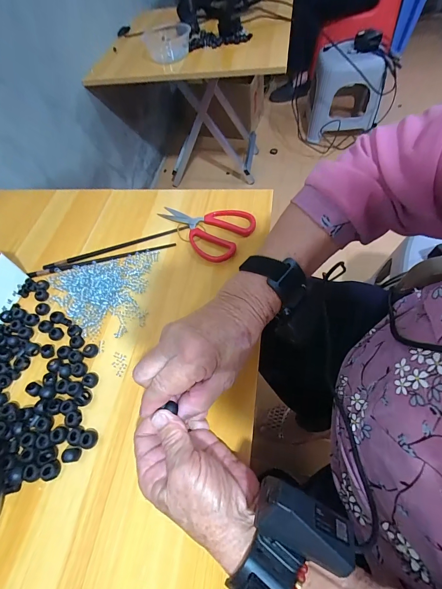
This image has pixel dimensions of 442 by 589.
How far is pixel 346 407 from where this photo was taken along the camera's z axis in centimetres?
35.5

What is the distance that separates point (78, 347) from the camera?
0.37m

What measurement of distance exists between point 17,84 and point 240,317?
2.811ft

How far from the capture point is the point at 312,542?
0.19 metres

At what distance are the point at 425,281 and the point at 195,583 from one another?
444mm

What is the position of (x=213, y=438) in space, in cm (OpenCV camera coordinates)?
(-0.7, 14.2, 28.5)

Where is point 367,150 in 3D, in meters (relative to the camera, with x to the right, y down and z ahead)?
(0.140, -0.138, 0.277)

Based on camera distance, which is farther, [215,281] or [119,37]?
[119,37]

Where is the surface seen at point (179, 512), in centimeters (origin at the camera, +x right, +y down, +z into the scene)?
(-3.0, 15.9, 21.2)

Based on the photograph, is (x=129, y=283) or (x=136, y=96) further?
(x=136, y=96)

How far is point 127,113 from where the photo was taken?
4.171 ft

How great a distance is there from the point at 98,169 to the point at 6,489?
980 mm

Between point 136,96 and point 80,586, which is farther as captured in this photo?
point 136,96

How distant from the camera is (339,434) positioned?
0.34 meters

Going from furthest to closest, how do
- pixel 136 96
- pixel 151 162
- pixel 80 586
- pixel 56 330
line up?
pixel 151 162 > pixel 136 96 > pixel 56 330 > pixel 80 586

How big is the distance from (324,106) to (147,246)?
4.263ft

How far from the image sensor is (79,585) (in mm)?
254

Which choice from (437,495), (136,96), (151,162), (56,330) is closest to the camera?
(437,495)

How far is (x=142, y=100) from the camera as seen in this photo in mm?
1276

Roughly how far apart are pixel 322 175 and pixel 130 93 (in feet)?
4.10

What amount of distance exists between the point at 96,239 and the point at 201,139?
120.3 cm

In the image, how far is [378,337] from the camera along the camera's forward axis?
0.38 metres

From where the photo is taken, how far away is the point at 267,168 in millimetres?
1464
